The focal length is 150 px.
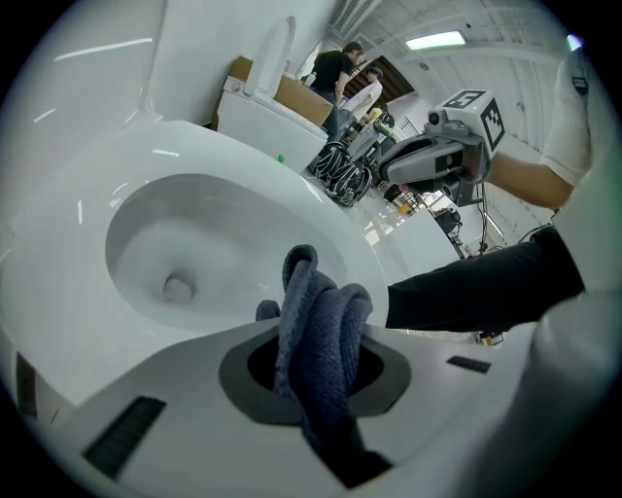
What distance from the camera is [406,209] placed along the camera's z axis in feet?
10.302

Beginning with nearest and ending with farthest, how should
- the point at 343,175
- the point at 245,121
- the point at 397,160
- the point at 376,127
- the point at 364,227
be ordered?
1. the point at 397,160
2. the point at 245,121
3. the point at 343,175
4. the point at 364,227
5. the point at 376,127

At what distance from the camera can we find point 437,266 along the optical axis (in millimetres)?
1362

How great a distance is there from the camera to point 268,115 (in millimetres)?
589

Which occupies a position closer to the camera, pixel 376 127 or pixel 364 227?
pixel 364 227

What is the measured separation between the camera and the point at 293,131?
66.5 cm

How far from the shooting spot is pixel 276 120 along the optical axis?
0.611m

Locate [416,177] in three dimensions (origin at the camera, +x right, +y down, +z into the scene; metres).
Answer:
(0.123, -0.079, 0.138)

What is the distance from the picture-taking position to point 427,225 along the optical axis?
5.064 feet

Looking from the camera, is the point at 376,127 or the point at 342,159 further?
the point at 376,127

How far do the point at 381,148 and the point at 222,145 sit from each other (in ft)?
13.155

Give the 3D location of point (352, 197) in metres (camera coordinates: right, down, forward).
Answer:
(0.389, -0.438, 1.281)

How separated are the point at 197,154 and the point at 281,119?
0.681 metres

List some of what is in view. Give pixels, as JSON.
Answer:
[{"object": "cloth", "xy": [320, 327]}]

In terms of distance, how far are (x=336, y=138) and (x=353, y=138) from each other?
2043 mm

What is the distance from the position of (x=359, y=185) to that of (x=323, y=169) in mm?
437

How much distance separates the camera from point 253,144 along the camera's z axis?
710 mm

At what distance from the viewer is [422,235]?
1.577 meters
